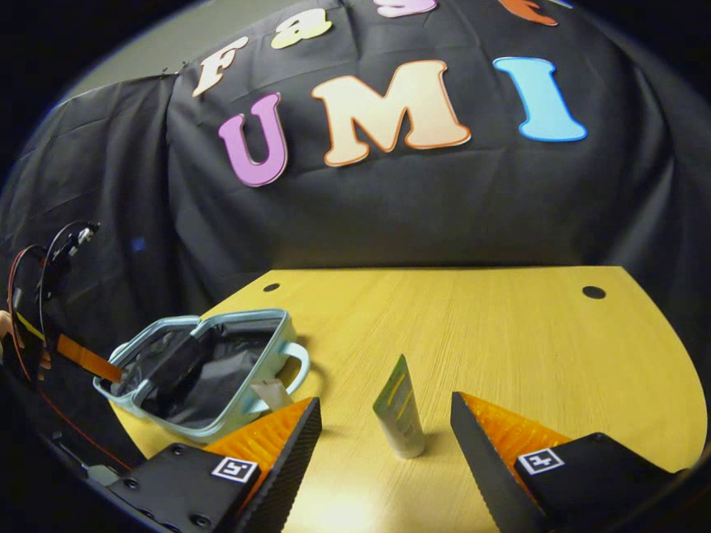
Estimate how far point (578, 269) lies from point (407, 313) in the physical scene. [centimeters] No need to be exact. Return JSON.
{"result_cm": 47}

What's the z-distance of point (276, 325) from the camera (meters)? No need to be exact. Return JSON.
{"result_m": 0.46}

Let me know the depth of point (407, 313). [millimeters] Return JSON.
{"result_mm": 502}

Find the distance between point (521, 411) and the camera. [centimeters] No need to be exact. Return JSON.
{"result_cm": 22}

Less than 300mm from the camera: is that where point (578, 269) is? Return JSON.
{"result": false}

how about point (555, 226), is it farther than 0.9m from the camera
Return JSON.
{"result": false}

